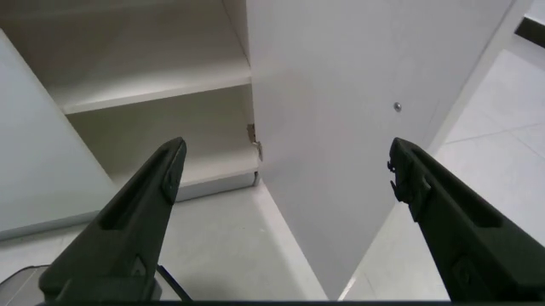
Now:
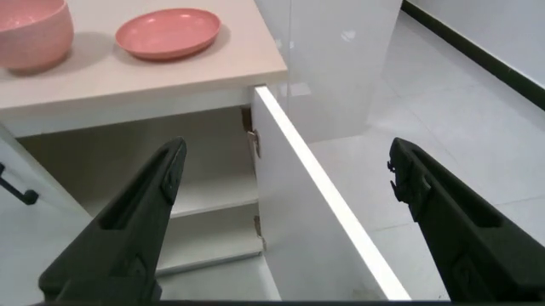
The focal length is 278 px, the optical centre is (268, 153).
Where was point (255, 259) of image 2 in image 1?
[249, 189]
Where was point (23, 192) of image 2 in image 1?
out of view
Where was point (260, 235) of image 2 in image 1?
[255, 141]
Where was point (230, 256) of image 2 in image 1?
[221, 176]
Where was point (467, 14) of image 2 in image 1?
out of view
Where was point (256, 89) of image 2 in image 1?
out of view
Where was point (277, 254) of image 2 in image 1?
[276, 138]
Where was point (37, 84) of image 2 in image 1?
out of view
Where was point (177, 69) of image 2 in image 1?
out of view
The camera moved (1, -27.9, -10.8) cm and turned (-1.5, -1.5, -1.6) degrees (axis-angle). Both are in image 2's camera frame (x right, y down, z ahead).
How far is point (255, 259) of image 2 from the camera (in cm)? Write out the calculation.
Match in image 1: (249, 189)
Lens distortion: small
Without the rotation = (249, 189) rotated by (1.5, 1.5, 1.6) degrees = (255, 181)
Parallax in y = 181 - 259 = -78 px
Pixels from centre = 181 - 153 = 28 px
Depth = (focal length * move down - pixels from centre * move ahead) / parallax = (278 * (-27.9) - 28 * (-10.8)) / (-78) = (-7756.2 - (-302.4)) / (-78) = -7453.8 / (-78) = 95.6 cm
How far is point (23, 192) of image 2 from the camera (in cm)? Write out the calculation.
Match in image 1: out of view, so can't triangulate
Depth: about 46.4 cm
